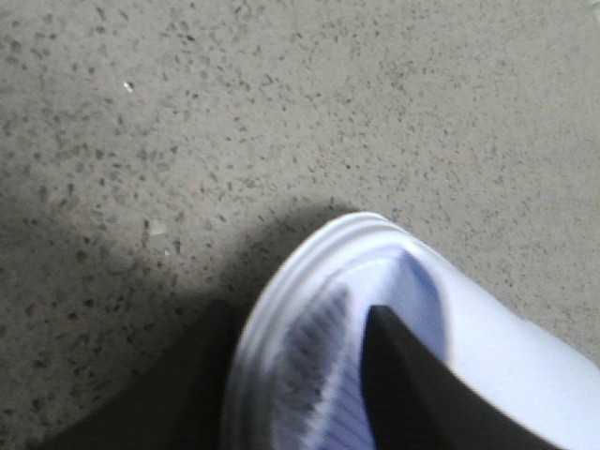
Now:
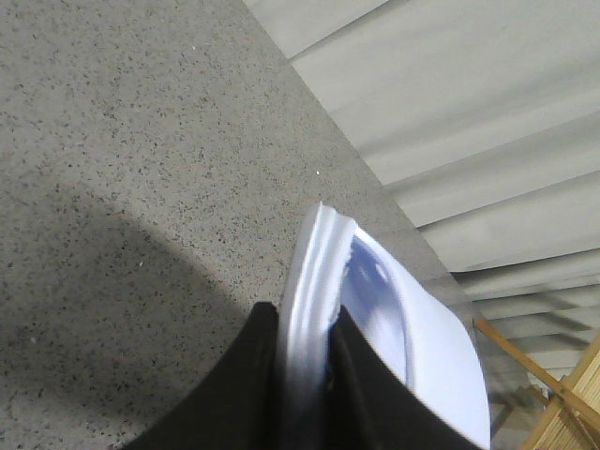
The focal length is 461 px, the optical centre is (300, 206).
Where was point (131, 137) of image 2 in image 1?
[421, 120]
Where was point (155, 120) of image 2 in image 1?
[449, 93]
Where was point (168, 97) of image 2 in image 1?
[467, 57]
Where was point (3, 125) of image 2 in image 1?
[274, 100]
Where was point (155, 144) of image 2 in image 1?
[446, 131]
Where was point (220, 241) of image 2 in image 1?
[506, 281]
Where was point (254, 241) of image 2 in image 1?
[542, 279]
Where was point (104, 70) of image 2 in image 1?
[400, 13]
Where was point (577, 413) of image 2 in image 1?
out of view
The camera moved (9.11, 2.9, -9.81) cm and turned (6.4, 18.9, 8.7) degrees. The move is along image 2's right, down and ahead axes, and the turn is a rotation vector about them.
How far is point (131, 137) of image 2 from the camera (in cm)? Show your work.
Match in image 1: (421, 120)
Lens distortion: small
Without the rotation = (421, 120) rotated by (-6.4, -18.9, -8.7) degrees = (256, 169)
Parallax in x = 256 - 131 = 125 px
Pixels from centre = 256 - 300 = -44 px
Depth = (focal length * move right - pixels from centre * move ahead) / parallax = (461 * 9.11 - (-44) * (-9.81)) / 125 = (4199.71 - 431.64) / 125 = 3768.07 / 125 = 30.1 cm
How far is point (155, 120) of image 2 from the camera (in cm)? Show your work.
Match in image 1: (449, 93)
Lens distortion: small
Without the rotation = (449, 93) rotated by (-6.4, -18.9, -8.7) degrees = (277, 142)
Parallax in x = 277 - 155 = 122 px
Pixels from centre = 277 - 300 = -23 px
Depth = (focal length * move right - pixels from centre * move ahead) / parallax = (461 * 9.11 - (-23) * (-9.81)) / 122 = (4199.71 - 225.63) / 122 = 3974.08 / 122 = 32.6 cm
